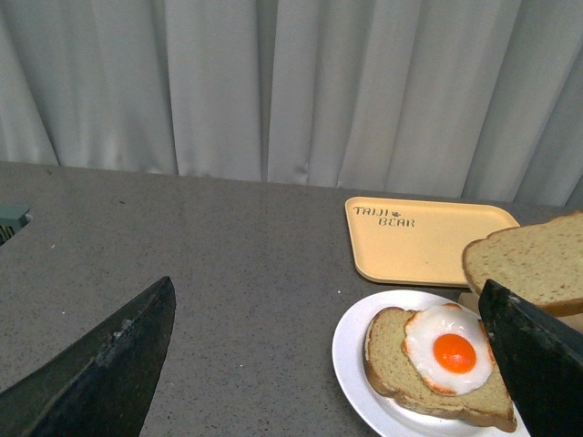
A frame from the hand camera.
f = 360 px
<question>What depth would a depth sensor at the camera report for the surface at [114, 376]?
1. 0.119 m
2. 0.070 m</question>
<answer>2.</answer>
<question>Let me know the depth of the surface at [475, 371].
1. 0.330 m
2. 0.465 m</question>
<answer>1.</answer>
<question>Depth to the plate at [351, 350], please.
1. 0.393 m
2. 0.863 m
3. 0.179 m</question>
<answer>1.</answer>
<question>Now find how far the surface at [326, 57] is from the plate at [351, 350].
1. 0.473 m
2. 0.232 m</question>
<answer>1.</answer>
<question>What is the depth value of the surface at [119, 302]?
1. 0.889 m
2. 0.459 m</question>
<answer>2.</answer>
